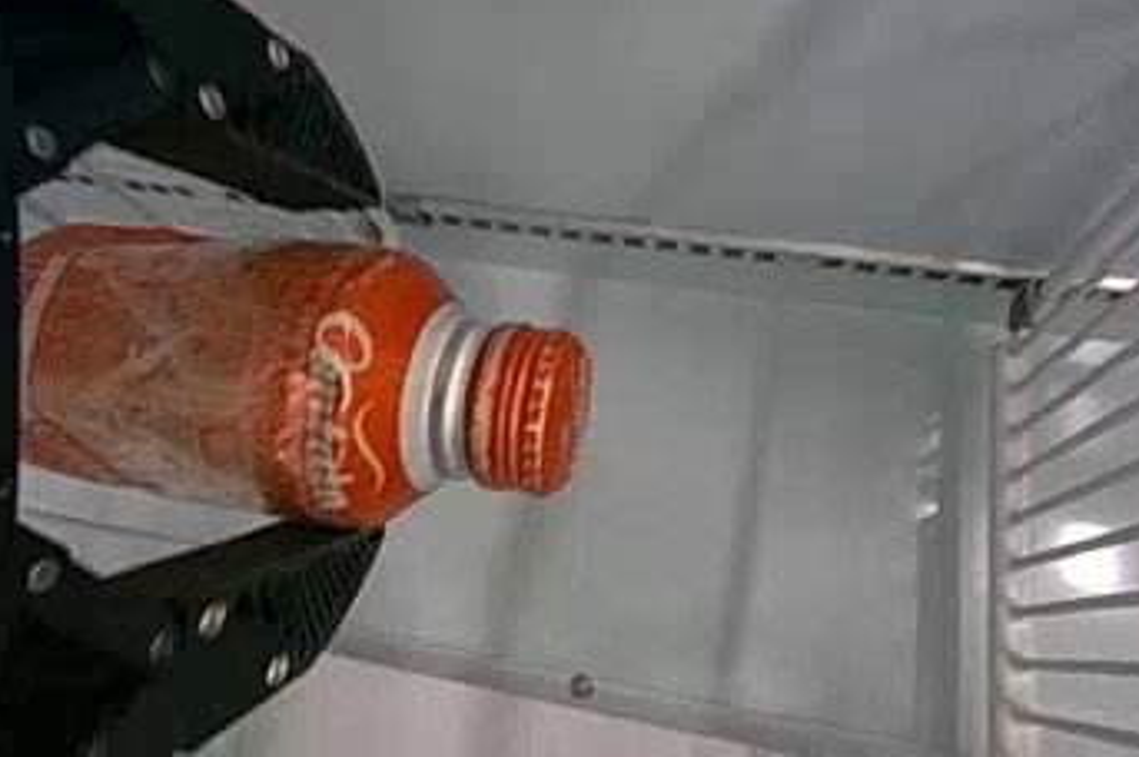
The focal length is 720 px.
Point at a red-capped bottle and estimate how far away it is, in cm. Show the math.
Location: (277, 376)
Opposite edges: (290, 514), (314, 242)
Size in the image = √((314 − 290)² + (514 − 242)²) = 273 px
Physical size ≈ 5.6 cm
Distance from the camera = focal length × physical size / size in the image = 720 × 5.6 / 273 = 14.8 cm
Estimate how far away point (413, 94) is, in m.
0.26
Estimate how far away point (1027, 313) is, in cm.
28.7
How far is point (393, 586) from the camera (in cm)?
30.8
